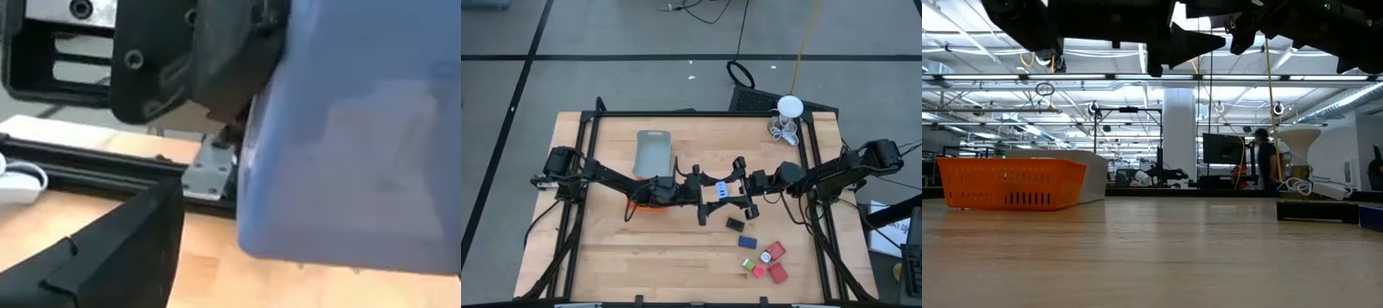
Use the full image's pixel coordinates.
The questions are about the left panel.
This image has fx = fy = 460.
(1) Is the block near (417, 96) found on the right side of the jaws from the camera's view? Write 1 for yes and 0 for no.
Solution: 1
